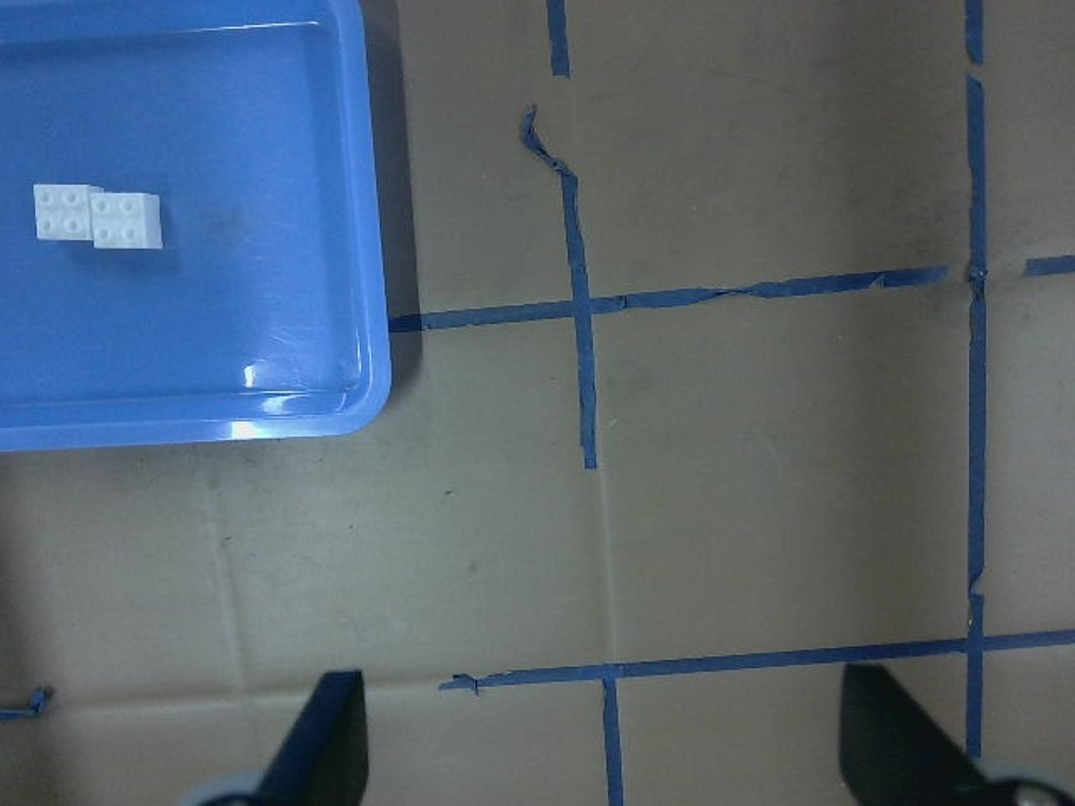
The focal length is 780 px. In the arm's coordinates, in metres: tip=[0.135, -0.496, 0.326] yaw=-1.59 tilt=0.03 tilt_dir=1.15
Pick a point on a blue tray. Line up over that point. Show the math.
Blue tray: pixel (225, 108)
Where the gripper would land: (575, 442)
Gap right in the picture ≈ -0.204 m
Gap up in the picture ≈ 0.206 m
Picture right, in the arm's axes = (cos(yaw), sin(yaw)) = (cos(-1.59), sin(-1.59)) = (-0.019, -1.000)
Picture up, in the arm's axes = (-sin(yaw), cos(yaw)) = (1.000, -0.019)
Move = gap right * picture right + gap up * picture up = -0.204 * (-0.019, -1.000) + 0.206 * (1.000, -0.019) = (0.210, 0.200) m
Target = tip + move = (0.135, -0.496) + (0.210, 0.200) = (0.345, -0.296) m
Length of the move = sqrt(0.210^2 + 0.200^2) = 0.290 m
Lined up to begin with (within 0.02 m)? 0.290 >= 0.02, so no
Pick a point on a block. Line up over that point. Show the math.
Block: pixel (61, 205)
Where the gripper would land: (575, 442)
Gap right in the picture ≈ -0.298 m
Gap up in the picture ≈ 0.150 m
Picture right, in the arm's axes = (cos(yaw), sin(yaw)) = (cos(-1.59), sin(-1.59)) = (-0.019, -1.000)
Picture up, in the arm's axes = (-sin(yaw), cos(yaw)) = (1.000, -0.019)
Move = gap right * picture right + gap up * picture up = -0.298 * (-0.019, -1.000) + 0.150 * (1.000, -0.019) = (0.156, 0.295) m
Target = tip + move = (0.135, -0.496) + (0.156, 0.295) = (0.291, -0.201) m
Length of the move = sqrt(0.156^2 + 0.295^2) = 0.334 m
Lined up to begin with (within 0.02 m)? 0.334 >= 0.02, so no
